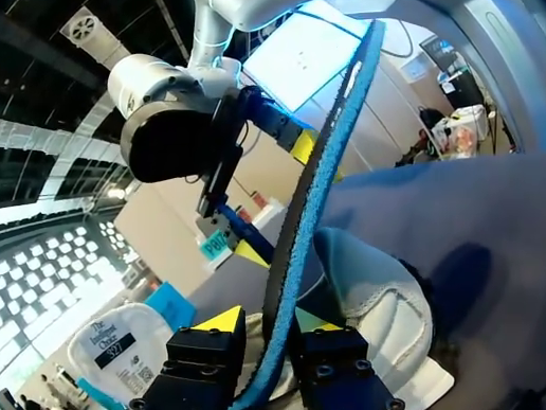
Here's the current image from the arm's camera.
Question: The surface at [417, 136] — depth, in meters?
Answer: Estimated at 2.183 meters.

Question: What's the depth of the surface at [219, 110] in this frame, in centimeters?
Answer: About 17.0 centimeters from the camera.

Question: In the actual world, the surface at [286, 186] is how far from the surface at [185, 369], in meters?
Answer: Straight line: 2.042 meters.

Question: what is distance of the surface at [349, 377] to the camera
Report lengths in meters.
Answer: 0.056 meters, roughly.

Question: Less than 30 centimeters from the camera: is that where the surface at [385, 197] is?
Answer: no

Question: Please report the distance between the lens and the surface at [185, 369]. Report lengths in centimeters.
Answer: That's 6.2 centimeters.

